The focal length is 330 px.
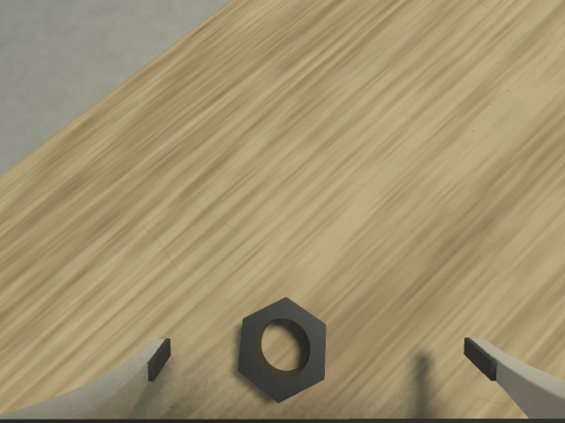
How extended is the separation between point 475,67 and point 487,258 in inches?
3.90

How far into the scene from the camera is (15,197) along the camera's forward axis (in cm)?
17.1

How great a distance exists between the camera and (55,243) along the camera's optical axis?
161 mm

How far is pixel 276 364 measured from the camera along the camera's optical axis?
13.6cm

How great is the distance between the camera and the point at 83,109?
3.765ft

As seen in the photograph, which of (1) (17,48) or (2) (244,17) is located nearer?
(2) (244,17)

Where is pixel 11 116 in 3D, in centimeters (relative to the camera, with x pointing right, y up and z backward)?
(-97.4, 34.0, -116.9)

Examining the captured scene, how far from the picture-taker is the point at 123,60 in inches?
47.07

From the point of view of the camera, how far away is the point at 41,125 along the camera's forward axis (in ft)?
3.756

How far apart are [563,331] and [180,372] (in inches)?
6.16

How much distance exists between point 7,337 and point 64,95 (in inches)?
51.44

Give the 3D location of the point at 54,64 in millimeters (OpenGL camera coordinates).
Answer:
(-855, 551, -1221)

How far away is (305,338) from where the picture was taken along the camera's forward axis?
0.138m

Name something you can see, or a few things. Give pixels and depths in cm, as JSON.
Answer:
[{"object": "nut", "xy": [265, 371], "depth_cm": 12.1}]

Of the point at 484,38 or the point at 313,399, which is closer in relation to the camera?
the point at 313,399

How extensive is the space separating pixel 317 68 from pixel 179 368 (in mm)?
162

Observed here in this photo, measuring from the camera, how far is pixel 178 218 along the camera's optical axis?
0.521ft

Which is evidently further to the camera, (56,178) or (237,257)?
(56,178)
